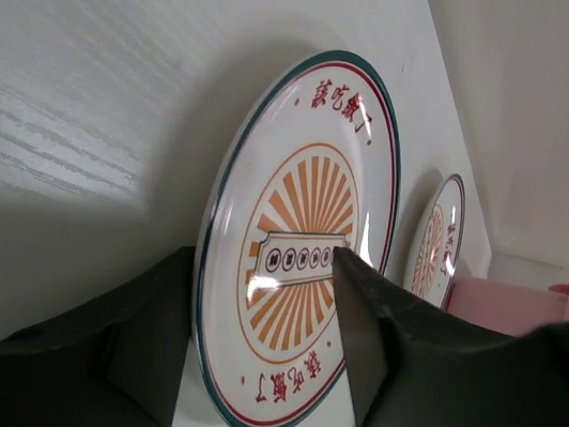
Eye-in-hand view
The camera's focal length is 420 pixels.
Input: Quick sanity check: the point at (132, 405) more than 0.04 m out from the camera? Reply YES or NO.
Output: YES
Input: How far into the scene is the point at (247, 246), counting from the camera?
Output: Estimated at 0.171 m.
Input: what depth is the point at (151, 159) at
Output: 0.128 m from the camera.
